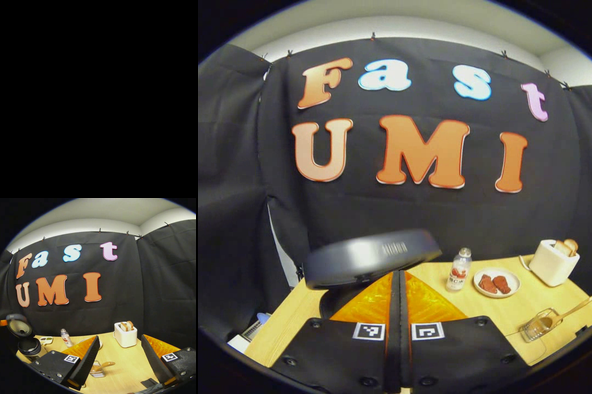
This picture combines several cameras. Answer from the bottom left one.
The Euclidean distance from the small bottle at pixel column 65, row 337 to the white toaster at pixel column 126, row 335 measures 44.8 cm.
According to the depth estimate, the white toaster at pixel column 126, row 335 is 48.1 cm from the camera.
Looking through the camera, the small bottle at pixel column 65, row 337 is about 56.9 cm away.
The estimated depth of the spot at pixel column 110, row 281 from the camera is 85.8 cm.
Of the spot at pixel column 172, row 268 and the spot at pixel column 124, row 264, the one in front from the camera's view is the spot at pixel column 172, row 268.
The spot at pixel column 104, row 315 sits 87.0 cm from the camera.
